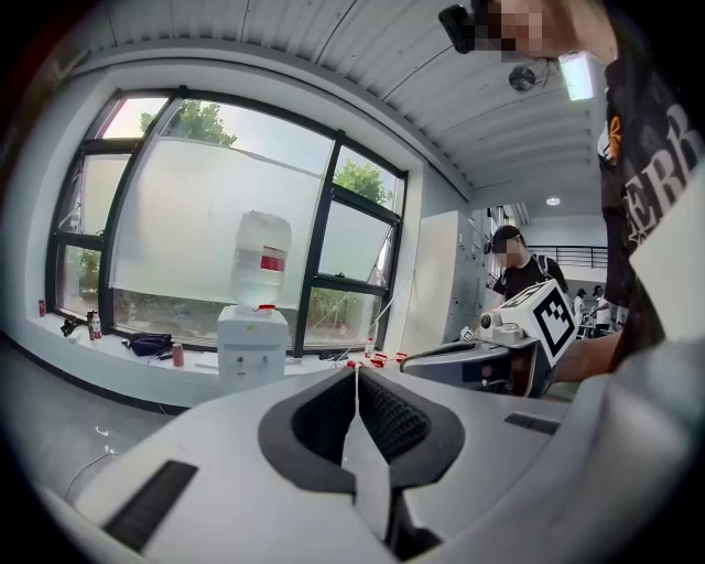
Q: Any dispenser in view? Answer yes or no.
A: yes
